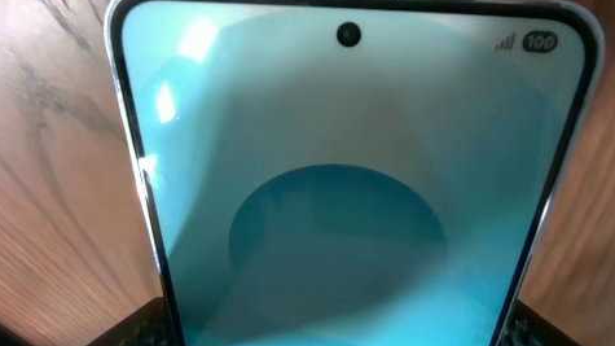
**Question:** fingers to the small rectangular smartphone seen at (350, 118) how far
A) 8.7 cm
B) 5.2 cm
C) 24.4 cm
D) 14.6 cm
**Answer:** B

